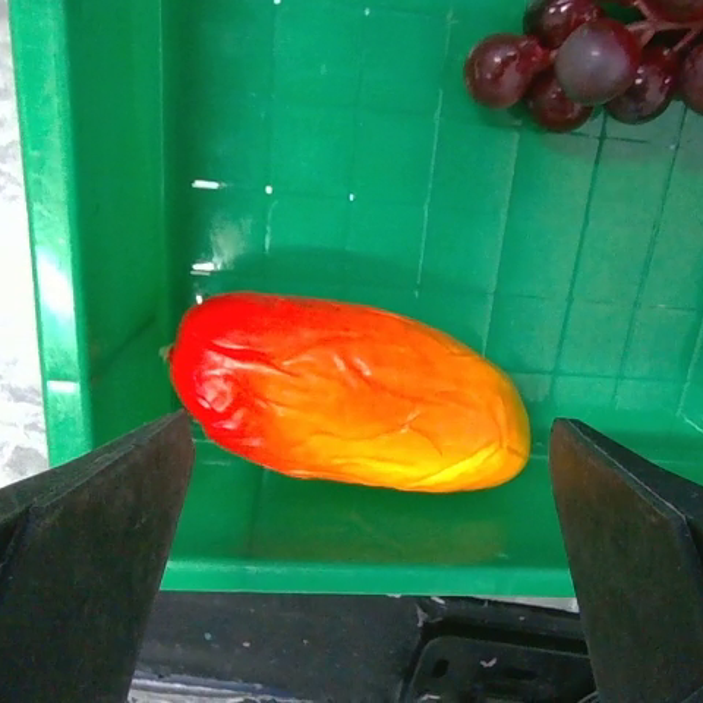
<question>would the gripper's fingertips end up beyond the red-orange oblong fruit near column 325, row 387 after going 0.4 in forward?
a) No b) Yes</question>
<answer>a) No</answer>
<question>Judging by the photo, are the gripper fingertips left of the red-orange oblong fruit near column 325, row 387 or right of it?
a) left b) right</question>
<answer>b) right</answer>
